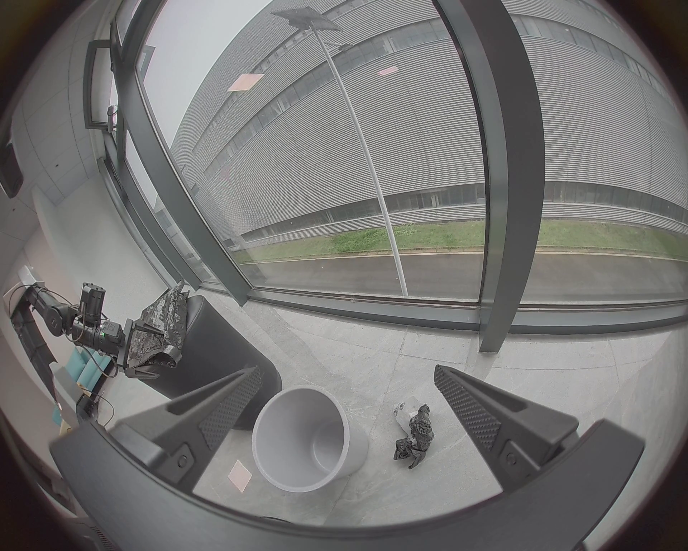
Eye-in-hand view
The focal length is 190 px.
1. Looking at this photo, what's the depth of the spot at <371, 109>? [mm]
The spot at <371, 109> sits about 348 millimeters away.
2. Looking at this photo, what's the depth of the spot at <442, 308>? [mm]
The spot at <442, 308> sits about 626 millimeters away.
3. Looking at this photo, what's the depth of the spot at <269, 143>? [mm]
The spot at <269, 143> sits about 511 millimeters away.
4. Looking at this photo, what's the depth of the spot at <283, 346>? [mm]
The spot at <283, 346> sits about 835 millimeters away.
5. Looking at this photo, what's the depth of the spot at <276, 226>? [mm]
The spot at <276, 226> sits about 771 millimeters away.
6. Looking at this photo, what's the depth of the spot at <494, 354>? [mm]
The spot at <494, 354> sits about 460 millimeters away.
